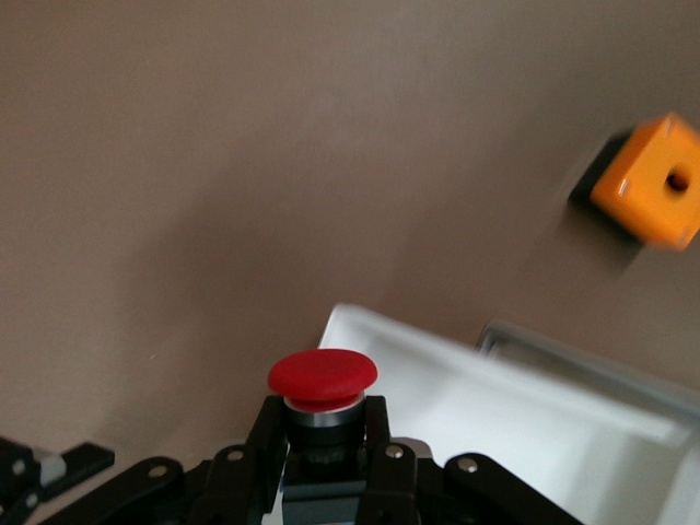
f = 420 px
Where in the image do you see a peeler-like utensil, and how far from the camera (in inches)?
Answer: No peeler-like utensil in this image
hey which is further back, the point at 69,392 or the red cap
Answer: The point at 69,392
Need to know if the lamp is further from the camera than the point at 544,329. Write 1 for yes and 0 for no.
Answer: Lamp not visible
